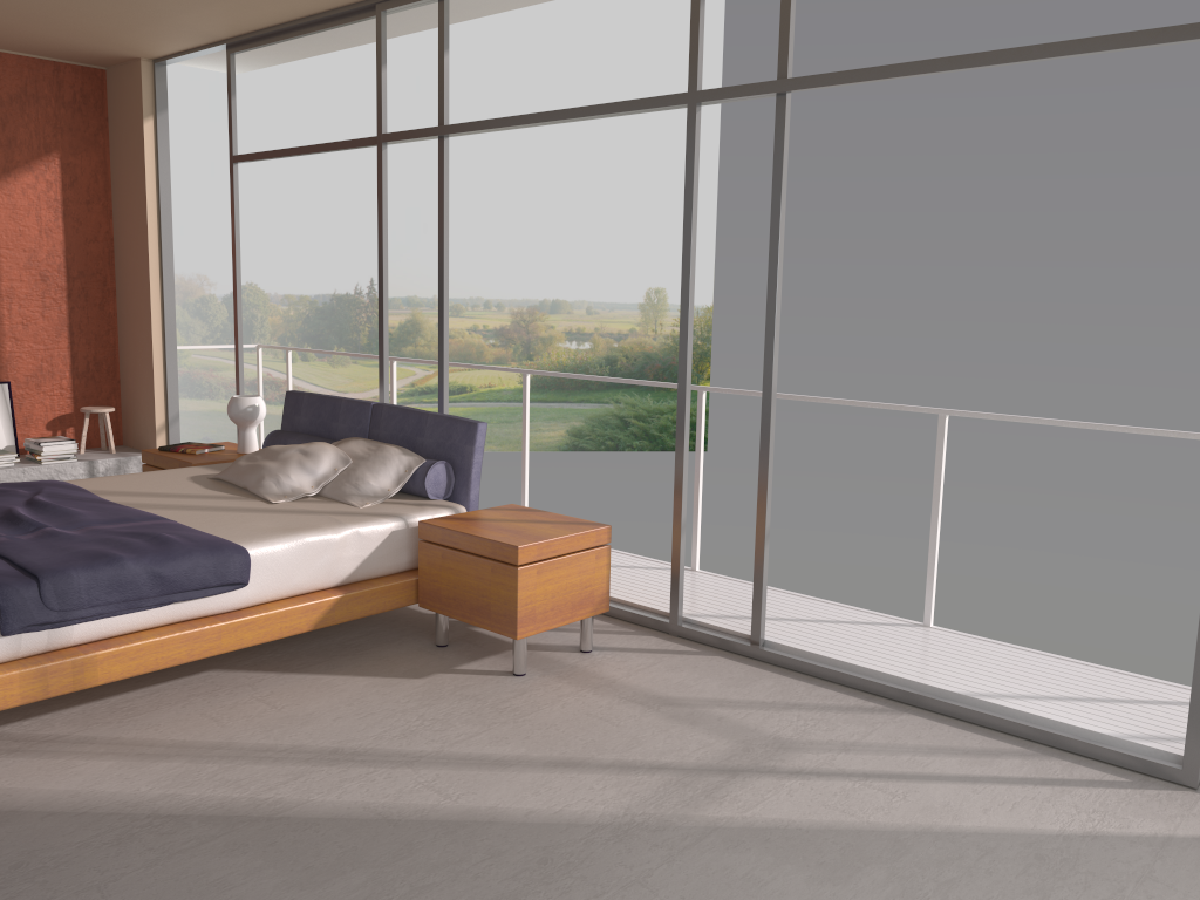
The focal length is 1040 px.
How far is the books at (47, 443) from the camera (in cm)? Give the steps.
Edge pixels: (24, 444), (77, 444)
True size: about 38.2 cm
Size in pixels = 77 - 24 = 53 px
Distance from the camera = focal length * true size / size in pixels = 1040 * 38.2 / 53 = 749.6 cm
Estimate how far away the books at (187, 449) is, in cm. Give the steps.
Edge pixels: (161, 446), (224, 450)
True size: about 37.8 cm
Size in pixels = sqrt((224 - 161)^2 + (450 - 446)^2) = 63 px
Distance from the camera = focal length * true size / size in pixels = 1040 * 37.8 / 63 = 624.0 cm
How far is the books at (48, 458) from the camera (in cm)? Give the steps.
Edge pixels: (27, 458), (77, 459)
True size: about 36.5 cm
Size in pixels = sqrt((77 - 27)^2 + (459 - 458)^2) = 50 px
Distance from the camera = focal length * true size / size in pixels = 1040 * 36.5 / 50 = 759.2 cm
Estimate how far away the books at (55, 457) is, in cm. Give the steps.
Edge pixels: (32, 457), (77, 457)
True size: about 32.2 cm
Size in pixels = 77 - 32 = 45 px
Distance from the camera = focal length * true size / size in pixels = 1040 * 32.2 / 45 = 744.2 cm
